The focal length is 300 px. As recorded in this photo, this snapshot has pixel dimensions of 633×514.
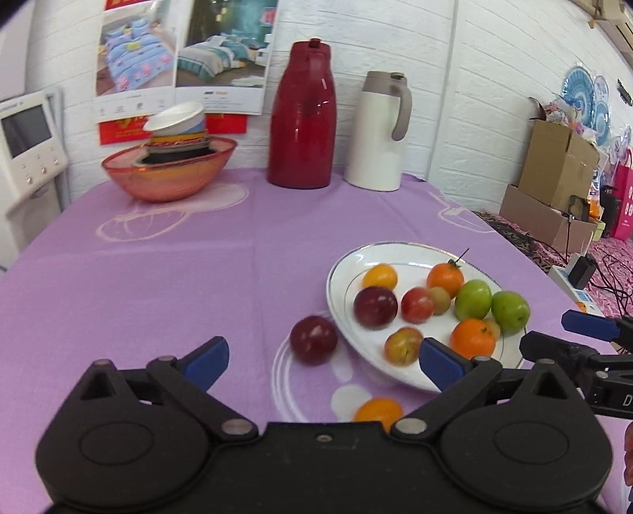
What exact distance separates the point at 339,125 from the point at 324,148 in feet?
0.43

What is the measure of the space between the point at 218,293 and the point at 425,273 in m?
0.22

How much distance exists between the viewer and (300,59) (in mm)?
430

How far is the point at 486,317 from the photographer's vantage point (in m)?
0.26

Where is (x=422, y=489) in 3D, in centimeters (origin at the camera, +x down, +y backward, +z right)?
(3.9, -3.9, 1.7)

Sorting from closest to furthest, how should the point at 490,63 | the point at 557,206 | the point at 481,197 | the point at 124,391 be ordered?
the point at 124,391 → the point at 490,63 → the point at 557,206 → the point at 481,197

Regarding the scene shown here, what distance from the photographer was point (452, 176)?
2.470ft

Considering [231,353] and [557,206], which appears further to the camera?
[557,206]

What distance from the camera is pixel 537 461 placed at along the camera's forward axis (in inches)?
1.46

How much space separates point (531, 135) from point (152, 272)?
1.06 metres

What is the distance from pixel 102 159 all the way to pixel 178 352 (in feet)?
1.95

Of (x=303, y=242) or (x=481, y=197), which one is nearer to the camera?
(x=303, y=242)

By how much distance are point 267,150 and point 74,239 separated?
44.4 centimetres

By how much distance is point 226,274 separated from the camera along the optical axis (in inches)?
12.00

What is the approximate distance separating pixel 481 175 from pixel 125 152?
927 mm

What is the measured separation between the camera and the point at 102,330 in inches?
8.31

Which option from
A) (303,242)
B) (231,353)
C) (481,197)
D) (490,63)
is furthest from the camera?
(481,197)

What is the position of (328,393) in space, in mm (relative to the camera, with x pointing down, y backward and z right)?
(89, -202, 3)

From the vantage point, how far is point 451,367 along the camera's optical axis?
0.324 feet

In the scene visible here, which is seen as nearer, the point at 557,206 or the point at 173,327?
the point at 173,327

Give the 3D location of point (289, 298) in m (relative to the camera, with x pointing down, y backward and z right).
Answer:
(0.026, -0.285, -0.034)

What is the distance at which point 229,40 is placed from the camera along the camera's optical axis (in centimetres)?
43.3

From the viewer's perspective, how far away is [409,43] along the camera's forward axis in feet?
1.70
